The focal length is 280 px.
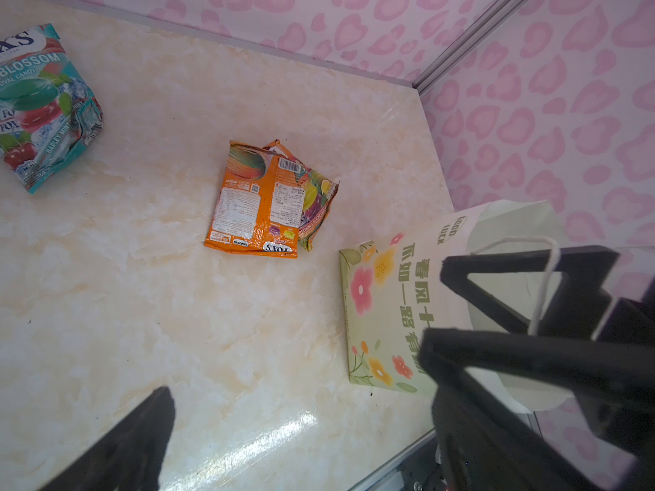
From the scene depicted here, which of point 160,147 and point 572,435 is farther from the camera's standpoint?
point 572,435

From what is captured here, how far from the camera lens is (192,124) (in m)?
0.41

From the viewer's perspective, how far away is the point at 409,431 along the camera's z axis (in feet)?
1.60

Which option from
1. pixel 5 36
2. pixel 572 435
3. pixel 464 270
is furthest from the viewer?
pixel 572 435

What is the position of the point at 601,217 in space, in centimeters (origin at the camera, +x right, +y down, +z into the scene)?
(51.5, -5.1, 57.4)

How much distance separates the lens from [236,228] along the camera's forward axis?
14.98 inches

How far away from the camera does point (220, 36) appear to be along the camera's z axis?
47.7 centimetres

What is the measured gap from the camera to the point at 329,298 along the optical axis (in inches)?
18.28

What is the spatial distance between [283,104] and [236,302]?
35.3cm

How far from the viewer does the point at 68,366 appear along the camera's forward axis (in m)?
0.27

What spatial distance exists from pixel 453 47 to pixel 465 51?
0.099 feet

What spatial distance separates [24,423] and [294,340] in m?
0.30

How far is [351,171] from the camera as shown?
0.56 m

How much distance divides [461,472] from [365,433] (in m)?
0.42

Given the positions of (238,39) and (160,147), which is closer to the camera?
(160,147)

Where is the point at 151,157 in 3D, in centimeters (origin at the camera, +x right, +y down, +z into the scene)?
(-24.6, -11.5, 36.2)

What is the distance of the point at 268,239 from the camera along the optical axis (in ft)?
1.30

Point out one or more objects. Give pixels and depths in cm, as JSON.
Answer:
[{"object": "teal pouch", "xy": [16, 107], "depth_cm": 26.6}, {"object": "white paper bag", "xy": [387, 305], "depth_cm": 33.8}, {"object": "fruit-printed pouch", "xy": [319, 193], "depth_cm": 45.3}, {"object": "orange pouch", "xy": [260, 203], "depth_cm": 39.2}]
